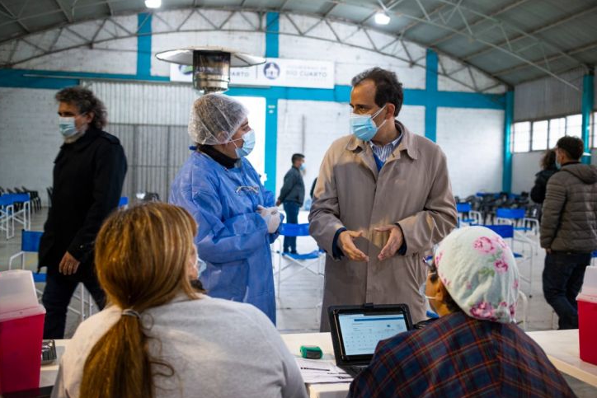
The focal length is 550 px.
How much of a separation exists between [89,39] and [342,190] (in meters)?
14.3

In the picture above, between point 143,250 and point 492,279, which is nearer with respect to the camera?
point 143,250

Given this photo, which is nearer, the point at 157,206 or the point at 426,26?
the point at 157,206

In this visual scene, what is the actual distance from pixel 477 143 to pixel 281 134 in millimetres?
6169

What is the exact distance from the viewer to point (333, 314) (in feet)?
5.81

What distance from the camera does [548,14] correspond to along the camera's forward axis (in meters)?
12.0

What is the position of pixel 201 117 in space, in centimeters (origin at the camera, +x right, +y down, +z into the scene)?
(-40, -33, 224)

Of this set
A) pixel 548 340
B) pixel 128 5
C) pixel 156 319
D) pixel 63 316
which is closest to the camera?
pixel 156 319

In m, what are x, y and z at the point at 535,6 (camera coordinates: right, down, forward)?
(5.10, -4.15, 11.79)

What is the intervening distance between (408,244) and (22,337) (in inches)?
53.4

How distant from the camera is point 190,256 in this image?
3.51 ft

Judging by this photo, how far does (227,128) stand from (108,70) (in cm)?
1385

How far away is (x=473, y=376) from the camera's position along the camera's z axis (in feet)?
3.67

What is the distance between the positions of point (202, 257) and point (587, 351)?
4.53 feet

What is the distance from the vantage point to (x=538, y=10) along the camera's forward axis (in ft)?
39.2

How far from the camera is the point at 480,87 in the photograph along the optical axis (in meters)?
16.8

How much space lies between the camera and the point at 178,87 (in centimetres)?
1519

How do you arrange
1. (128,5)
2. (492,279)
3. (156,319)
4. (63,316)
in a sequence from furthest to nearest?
(128,5) > (63,316) > (492,279) > (156,319)

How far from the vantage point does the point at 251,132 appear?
241 centimetres

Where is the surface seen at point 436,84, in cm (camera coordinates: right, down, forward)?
(412, -342, 1635)

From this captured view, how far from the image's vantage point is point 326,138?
1580 centimetres

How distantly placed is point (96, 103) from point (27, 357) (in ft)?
5.55

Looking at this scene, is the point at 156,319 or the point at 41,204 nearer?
the point at 156,319
